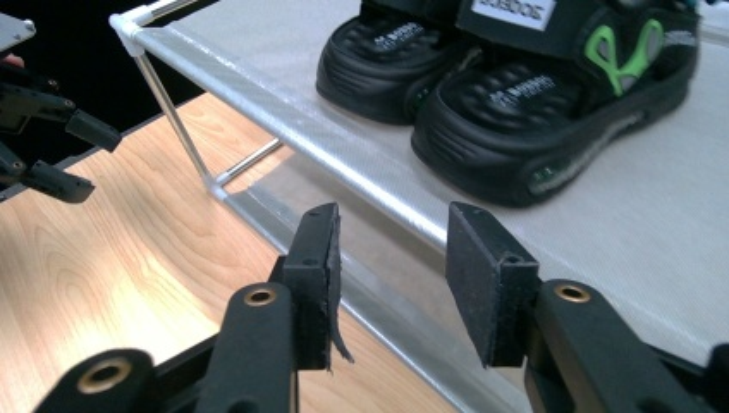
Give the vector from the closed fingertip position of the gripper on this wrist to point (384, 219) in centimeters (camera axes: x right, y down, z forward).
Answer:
(1.2, 0.7, 27.0)

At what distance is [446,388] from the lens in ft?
0.928

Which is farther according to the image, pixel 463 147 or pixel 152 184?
pixel 152 184

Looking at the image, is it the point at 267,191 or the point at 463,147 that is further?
the point at 267,191

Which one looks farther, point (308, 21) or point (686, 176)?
point (308, 21)

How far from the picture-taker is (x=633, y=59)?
0.154 metres

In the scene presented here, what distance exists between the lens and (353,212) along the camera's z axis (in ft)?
1.281

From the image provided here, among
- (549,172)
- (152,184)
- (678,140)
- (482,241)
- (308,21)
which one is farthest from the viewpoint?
(152,184)

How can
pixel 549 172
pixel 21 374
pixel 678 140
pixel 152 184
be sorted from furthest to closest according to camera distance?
pixel 152 184 > pixel 21 374 > pixel 678 140 > pixel 549 172

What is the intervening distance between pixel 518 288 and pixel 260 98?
174mm

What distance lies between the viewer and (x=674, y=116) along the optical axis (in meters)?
0.190

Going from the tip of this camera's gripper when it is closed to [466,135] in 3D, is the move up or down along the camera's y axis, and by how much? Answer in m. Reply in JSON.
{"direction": "up", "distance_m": 0.035}

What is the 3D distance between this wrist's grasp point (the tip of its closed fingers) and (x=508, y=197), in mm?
64

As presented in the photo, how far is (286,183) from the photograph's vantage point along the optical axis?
0.419 metres

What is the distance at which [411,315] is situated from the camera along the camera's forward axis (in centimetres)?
32.1

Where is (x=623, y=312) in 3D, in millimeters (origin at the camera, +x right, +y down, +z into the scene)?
(88, 36, 126)

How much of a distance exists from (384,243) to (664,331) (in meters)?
0.257

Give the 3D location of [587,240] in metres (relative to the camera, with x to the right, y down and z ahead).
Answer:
(0.087, 0.013, 0.146)

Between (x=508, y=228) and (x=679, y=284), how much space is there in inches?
2.38

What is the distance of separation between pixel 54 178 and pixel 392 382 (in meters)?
0.303

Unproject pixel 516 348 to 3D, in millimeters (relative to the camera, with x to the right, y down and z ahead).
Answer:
(32, 30, 78)

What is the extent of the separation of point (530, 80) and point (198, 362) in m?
0.154

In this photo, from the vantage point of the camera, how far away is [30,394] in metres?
0.300

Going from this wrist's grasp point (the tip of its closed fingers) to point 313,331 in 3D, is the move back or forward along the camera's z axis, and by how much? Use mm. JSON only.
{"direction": "back", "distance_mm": 36}

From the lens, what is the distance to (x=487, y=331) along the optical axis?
78 millimetres

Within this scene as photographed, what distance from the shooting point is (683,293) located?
0.129 m

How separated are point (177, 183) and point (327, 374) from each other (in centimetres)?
27.9
